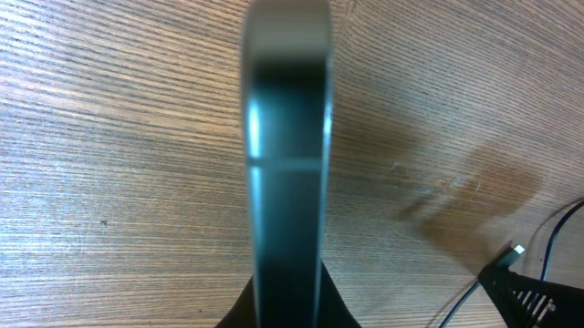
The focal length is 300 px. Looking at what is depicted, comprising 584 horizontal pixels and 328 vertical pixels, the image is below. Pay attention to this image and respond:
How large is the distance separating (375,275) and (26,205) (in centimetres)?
22.5

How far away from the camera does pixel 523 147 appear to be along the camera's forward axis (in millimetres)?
230

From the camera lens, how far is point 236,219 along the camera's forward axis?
0.573ft

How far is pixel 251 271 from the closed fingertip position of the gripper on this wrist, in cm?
10.8

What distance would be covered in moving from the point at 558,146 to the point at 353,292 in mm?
210

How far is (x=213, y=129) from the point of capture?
5.92 inches

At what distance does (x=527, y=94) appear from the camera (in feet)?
0.69

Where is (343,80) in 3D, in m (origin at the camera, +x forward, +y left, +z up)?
(0.163, -0.028, 0.046)

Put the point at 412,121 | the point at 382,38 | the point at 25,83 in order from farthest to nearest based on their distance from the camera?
the point at 412,121 > the point at 382,38 > the point at 25,83

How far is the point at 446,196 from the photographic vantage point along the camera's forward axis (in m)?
0.22

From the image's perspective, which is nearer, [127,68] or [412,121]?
[127,68]

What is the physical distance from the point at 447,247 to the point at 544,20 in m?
0.18

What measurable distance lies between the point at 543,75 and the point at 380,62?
5.36 inches

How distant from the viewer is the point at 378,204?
20.5 centimetres

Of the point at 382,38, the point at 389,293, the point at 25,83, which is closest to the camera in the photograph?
the point at 25,83

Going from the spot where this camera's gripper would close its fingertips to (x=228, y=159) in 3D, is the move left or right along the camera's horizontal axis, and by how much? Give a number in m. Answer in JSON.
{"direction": "left", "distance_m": 0.034}

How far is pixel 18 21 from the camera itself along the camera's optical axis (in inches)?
4.39

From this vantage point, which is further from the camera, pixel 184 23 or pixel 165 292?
pixel 165 292

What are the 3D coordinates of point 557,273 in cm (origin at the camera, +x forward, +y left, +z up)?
(33.5, -30.2, -12.4)

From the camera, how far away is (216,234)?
0.573 feet

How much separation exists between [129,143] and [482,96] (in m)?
0.22

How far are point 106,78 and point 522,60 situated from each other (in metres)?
0.25

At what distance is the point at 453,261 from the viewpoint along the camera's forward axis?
0.26 metres

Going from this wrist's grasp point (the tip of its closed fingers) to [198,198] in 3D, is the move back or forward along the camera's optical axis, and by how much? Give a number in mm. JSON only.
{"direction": "forward", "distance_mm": 67}

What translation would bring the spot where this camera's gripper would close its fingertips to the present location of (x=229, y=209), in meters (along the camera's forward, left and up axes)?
(0.076, 0.036, 0.008)

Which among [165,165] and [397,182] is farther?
[397,182]

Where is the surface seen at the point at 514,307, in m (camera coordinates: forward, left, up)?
(0.249, -0.188, -0.121)
